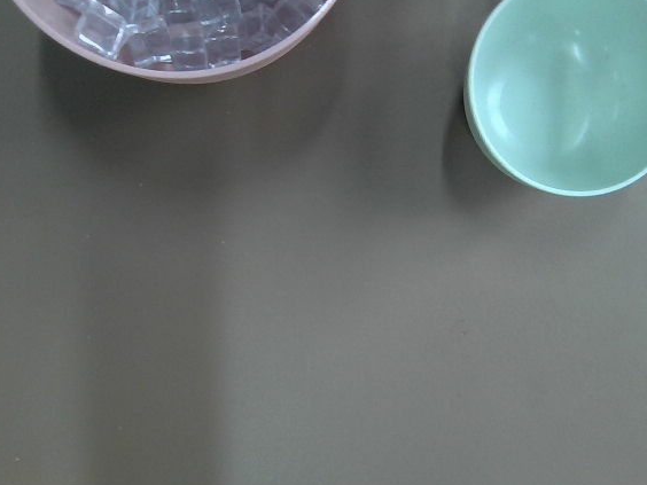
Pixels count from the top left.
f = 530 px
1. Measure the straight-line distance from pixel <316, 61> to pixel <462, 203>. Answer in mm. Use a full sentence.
The 3D distance between pixel <316, 61> and pixel <462, 203> comes to 142 millimetres.
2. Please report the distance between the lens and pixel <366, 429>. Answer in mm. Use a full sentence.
The camera sees pixel <366, 429> at a depth of 374 millimetres.
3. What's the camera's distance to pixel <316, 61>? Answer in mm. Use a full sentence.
The depth of pixel <316, 61> is 365 millimetres.
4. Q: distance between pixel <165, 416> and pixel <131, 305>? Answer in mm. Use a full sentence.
From pixel <165, 416> to pixel <131, 305> it is 80 millimetres.
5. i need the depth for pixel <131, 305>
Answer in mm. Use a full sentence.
In camera coordinates, pixel <131, 305> has a depth of 359 millimetres.
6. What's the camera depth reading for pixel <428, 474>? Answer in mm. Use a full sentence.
Looking through the camera, pixel <428, 474> is about 378 millimetres away.
